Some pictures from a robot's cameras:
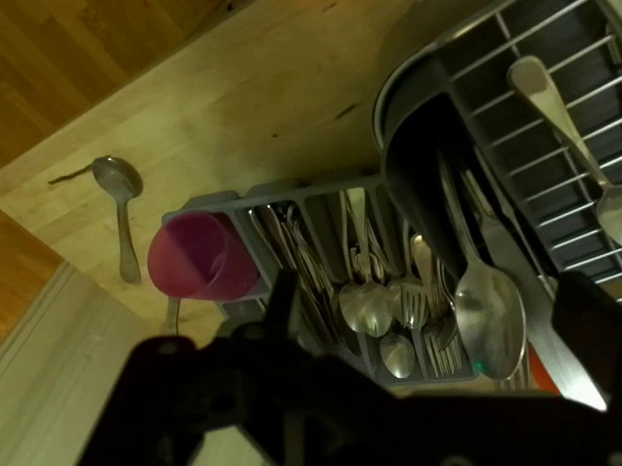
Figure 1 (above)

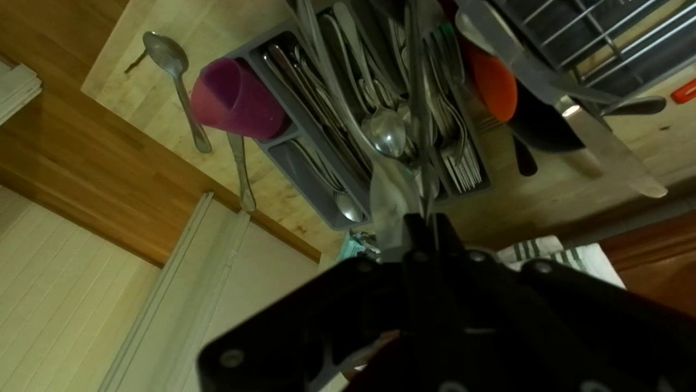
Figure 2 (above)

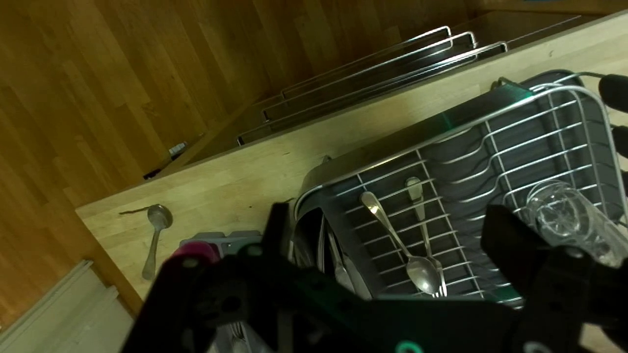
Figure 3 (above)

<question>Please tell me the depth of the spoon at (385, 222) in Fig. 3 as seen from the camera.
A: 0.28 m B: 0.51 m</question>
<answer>B</answer>
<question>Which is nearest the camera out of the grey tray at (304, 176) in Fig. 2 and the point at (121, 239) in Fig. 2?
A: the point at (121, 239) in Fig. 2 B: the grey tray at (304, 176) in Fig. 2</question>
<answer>B</answer>
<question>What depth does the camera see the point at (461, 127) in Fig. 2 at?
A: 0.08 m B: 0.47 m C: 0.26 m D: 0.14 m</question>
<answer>B</answer>
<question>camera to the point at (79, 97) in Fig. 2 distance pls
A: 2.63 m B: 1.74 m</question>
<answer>B</answer>
